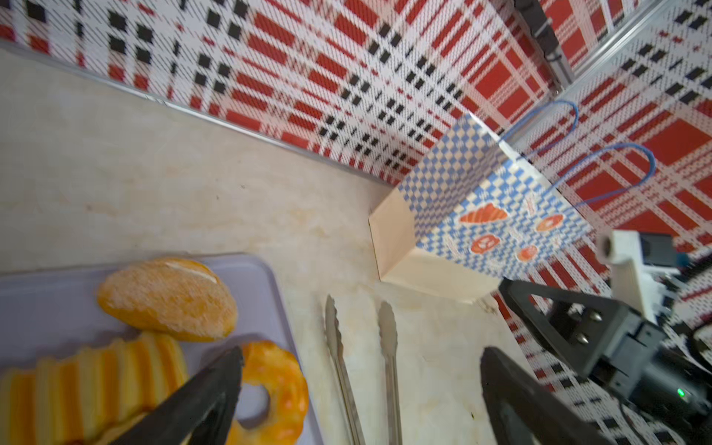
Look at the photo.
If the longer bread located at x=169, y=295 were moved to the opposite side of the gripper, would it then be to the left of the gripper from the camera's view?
No
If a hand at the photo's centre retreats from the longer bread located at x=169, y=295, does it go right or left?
Right
